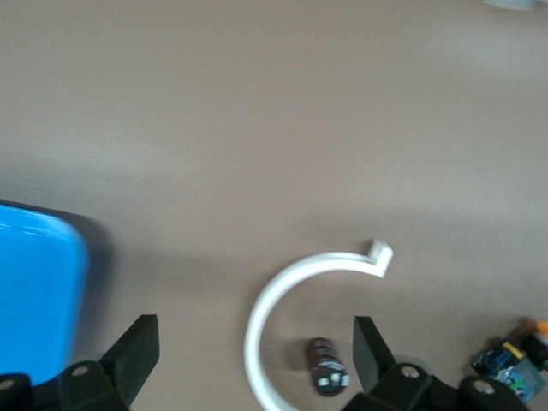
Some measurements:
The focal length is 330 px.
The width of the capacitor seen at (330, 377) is 26 mm.
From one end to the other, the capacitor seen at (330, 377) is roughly 51 mm.
